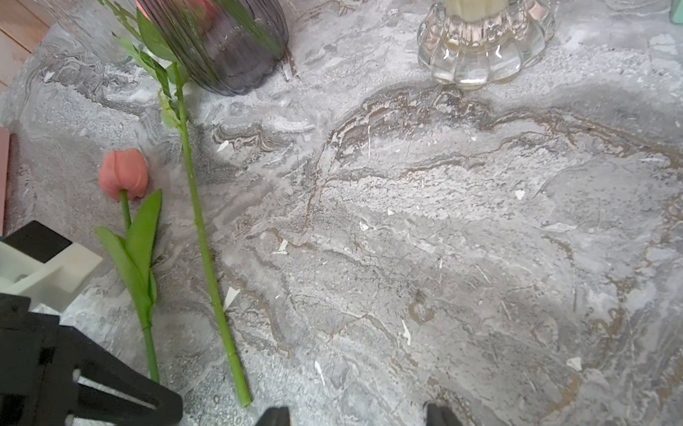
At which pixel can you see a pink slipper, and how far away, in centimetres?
No pink slipper in view.

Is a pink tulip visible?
Yes.

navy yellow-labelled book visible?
No.

